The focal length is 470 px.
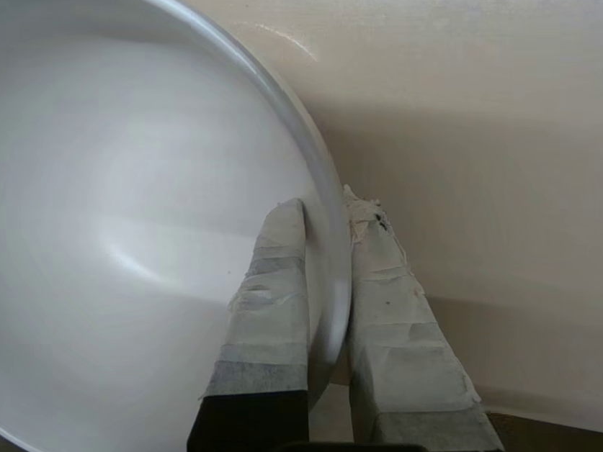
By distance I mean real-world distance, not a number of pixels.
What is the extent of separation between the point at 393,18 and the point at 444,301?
0.401 ft

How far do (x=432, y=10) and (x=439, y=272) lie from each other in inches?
4.30

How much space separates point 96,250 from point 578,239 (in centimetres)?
19.9

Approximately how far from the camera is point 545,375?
0.640 feet

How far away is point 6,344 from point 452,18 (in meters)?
0.207

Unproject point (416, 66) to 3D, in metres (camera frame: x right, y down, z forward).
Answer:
(0.046, -0.064, 0.189)

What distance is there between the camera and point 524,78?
184mm

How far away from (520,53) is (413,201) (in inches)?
2.77

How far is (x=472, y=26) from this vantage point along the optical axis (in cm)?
17.8

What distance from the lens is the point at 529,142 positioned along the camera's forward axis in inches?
7.60

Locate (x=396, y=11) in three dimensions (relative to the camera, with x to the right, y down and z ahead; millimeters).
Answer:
(37, -83, 182)

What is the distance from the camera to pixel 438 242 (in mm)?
210

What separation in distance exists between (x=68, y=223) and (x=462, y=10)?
170 mm

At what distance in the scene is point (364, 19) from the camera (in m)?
0.184

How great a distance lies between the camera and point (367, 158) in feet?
0.669

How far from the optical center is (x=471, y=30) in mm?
179

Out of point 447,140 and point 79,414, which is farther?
point 447,140

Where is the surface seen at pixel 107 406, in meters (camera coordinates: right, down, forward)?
(-0.072, 0.067, 0.168)

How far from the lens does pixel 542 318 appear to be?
0.198 meters

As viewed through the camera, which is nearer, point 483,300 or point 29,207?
point 29,207
